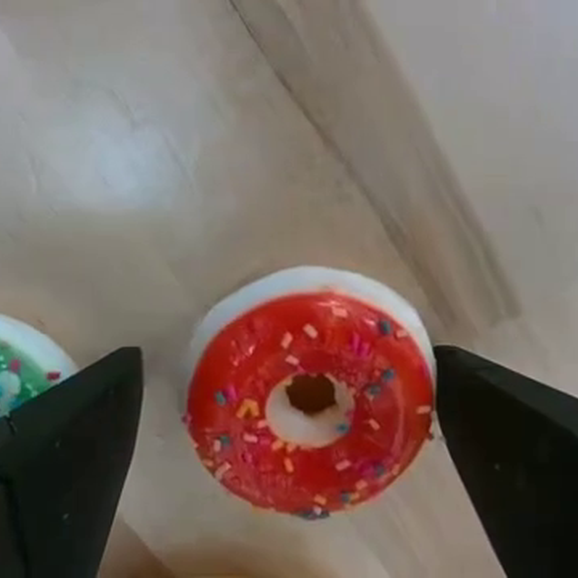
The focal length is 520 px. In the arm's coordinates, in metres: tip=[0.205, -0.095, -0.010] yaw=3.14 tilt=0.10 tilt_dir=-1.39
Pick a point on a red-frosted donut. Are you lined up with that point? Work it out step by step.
Red-frosted donut: pixel (310, 392)
Where the gripper would land: (300, 378)
Offset right in the image: about 0.001 m
Offset up in the image: about 0.002 m
Image right, in the arm's axes = (cos(yaw), sin(yaw)) = (cos(3.14), sin(3.14)) = (-1.000, 0.002)
Image up, in the arm's axes = (-sin(yaw), cos(yaw)) = (-0.002, -1.000)
Move = offset right * image right + offset up * image up = 0.001 * (-1.000, 0.002) + 0.002 * (-0.002, -1.000) = (-0.001, -0.002) m
Target = tip + move = (0.205, -0.095) + (-0.001, -0.002) = (0.204, -0.097) m
Length of the move = sqrt((-0.001)^2 + (-0.002)^2) = 0.002 m
Lined up (within 0.02 m)? 0.002 < 0.02, so yes
